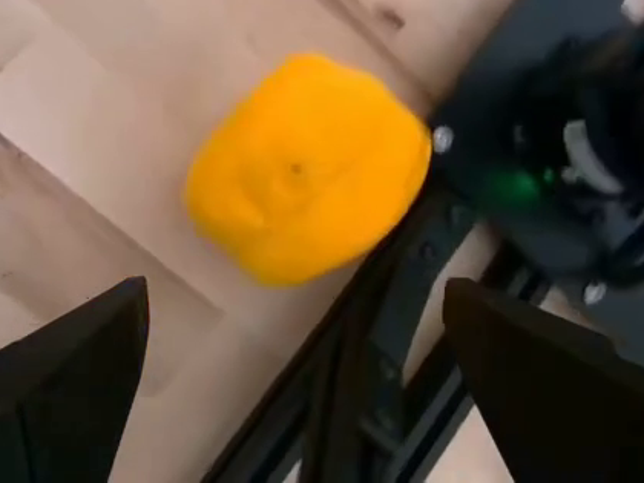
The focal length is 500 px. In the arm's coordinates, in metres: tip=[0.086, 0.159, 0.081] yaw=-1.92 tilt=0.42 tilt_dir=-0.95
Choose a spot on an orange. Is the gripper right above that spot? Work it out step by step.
Orange: at (310, 167)
Spot straight below the gripper: (254, 265)
Error right in the picture ≈ 0.014 m
Error up in the picture ≈ 0.031 m
Picture right, in the arm's axes = (cos(yaw), sin(yaw)) = (cos(-1.92), sin(-1.92)) = (-0.342, -0.940)
Picture up, in the arm's axes = (-sin(yaw), cos(yaw)) = (0.940, -0.342)
Move = error right × picture right + error up × picture up = 0.014 × (-0.342, -0.940) + 0.031 × (0.940, -0.342) = (0.024, -0.024) m
New position = tip + move = (0.086, 0.159) + (0.024, -0.024) = (0.110, 0.135) m
Distance to move = √(0.024² + (-0.024)²) = 0.034 m
Lined up (within 0.02 m)? 0.034 ≥ 0.02, so no
